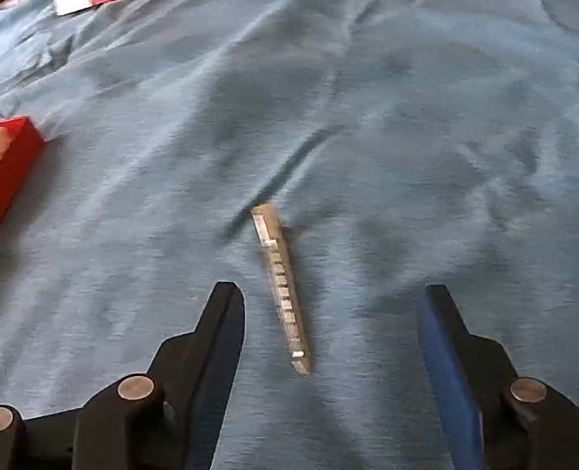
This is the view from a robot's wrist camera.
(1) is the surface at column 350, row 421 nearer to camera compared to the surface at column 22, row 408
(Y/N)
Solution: Y
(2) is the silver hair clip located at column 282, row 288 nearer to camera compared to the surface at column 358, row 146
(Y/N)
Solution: Y
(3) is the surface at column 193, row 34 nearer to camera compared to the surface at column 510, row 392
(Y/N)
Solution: N
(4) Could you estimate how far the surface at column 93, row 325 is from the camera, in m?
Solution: 0.24 metres
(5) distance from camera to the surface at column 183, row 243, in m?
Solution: 0.25 metres
